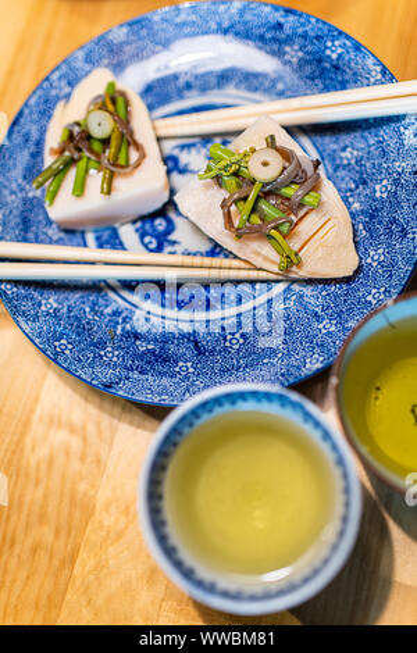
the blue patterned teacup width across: 8.0 cm
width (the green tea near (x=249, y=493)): 6.3 cm
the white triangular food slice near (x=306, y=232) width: 5.3 cm
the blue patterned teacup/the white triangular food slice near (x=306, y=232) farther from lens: the white triangular food slice
